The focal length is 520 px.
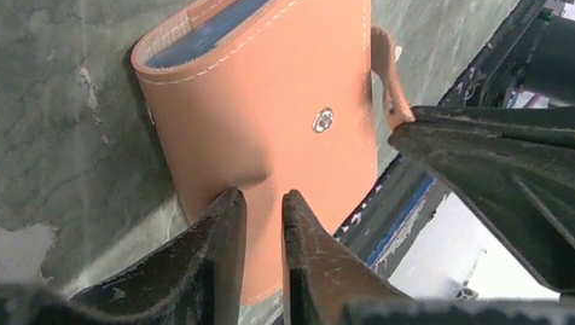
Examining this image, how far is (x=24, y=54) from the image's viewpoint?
9.7 centimetres

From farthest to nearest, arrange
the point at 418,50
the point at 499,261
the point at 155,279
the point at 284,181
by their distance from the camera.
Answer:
the point at 499,261 > the point at 418,50 > the point at 284,181 > the point at 155,279

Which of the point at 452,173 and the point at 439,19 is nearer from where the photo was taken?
the point at 452,173

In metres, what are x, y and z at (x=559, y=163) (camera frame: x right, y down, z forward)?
(0.075, 0.000, 0.143)

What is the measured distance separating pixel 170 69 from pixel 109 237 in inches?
2.03

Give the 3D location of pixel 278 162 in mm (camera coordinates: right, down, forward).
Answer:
(-3, 0, 153)

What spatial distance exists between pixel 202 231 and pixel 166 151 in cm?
3.1

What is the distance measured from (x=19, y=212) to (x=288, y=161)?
0.074 metres

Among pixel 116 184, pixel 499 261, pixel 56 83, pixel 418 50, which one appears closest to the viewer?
pixel 56 83

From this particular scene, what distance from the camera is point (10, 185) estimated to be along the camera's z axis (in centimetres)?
10.6

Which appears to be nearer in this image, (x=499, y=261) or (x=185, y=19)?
(x=185, y=19)

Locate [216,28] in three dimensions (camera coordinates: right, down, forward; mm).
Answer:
(-17, -32, 124)

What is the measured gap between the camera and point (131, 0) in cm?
11.0

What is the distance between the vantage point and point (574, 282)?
0.561 ft

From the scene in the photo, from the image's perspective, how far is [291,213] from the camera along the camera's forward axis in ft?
0.393

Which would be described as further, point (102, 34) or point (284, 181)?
point (284, 181)

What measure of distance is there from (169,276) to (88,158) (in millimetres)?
48

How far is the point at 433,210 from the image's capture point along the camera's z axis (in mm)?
397

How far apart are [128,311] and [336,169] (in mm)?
120

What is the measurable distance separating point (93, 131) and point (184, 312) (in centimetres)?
6.3

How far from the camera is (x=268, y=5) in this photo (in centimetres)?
12.2

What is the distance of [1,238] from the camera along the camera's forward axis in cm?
11.0

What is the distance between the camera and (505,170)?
0.157 metres
